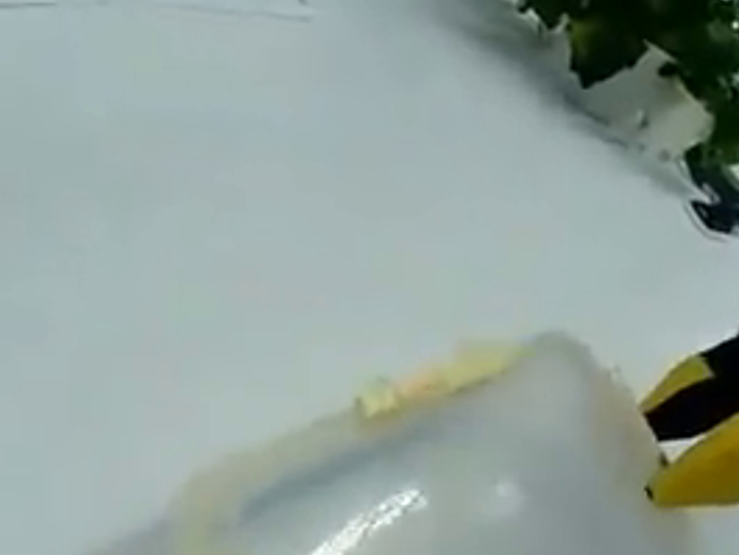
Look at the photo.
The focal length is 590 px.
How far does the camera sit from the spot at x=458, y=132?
431 mm
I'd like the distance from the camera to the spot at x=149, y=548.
165 mm
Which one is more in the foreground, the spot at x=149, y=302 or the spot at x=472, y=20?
the spot at x=149, y=302
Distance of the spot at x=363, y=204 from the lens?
322 mm
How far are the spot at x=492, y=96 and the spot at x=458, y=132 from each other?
107 mm
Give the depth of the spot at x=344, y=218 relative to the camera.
307 mm
